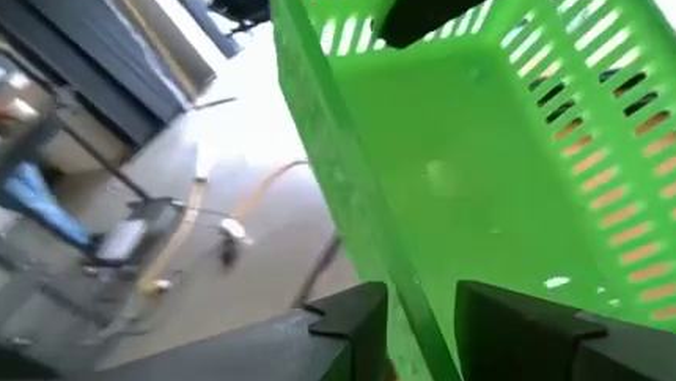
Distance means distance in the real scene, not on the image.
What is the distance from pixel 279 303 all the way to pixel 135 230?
1.459 m

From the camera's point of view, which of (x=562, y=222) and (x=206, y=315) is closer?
(x=562, y=222)

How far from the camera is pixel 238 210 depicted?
2840mm

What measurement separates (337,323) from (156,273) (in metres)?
3.003

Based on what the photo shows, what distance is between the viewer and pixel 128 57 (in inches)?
163.22

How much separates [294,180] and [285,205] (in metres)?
0.180

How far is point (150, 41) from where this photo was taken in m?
4.189

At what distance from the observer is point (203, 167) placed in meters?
3.557

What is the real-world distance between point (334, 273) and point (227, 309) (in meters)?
0.555

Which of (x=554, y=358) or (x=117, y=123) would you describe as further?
(x=117, y=123)

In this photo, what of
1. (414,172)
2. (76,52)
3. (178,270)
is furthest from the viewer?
(76,52)

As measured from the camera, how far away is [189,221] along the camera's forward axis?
3.094 m

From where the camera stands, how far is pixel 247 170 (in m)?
3.144

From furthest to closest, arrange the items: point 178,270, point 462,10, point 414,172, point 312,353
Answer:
point 178,270
point 414,172
point 462,10
point 312,353

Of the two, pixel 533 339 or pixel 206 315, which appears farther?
pixel 206 315

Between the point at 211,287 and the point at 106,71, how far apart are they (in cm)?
246.8

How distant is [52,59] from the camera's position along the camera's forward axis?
3.906 m

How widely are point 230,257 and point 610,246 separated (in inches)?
95.65

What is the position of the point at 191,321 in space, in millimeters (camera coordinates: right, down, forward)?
(-660, 595, 2318)

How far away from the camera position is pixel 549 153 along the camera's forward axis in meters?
0.227

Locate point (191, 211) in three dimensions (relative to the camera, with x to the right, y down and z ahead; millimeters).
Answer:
(-889, 133, 3169)

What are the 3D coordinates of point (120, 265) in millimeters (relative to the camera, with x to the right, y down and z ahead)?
(-1248, 434, 2998)

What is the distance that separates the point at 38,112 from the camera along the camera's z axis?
2883 mm
